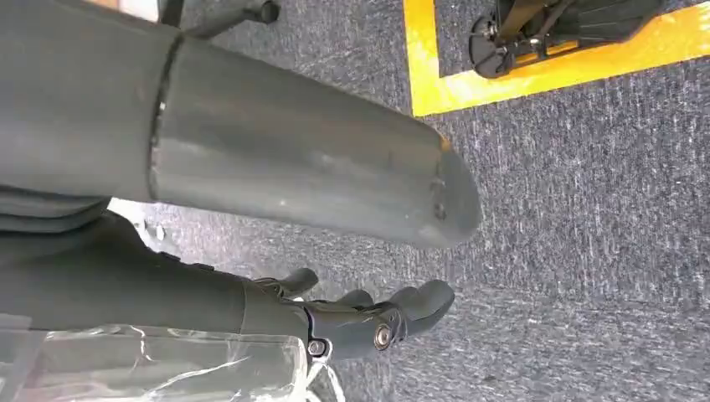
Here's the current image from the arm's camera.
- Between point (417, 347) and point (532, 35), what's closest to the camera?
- point (532, 35)
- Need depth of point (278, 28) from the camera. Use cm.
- 93.9 cm
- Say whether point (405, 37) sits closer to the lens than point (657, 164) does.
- no
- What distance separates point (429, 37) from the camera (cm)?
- 67.0 cm
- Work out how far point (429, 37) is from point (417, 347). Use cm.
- 61.6 cm
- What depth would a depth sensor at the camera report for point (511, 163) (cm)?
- 59.9 cm
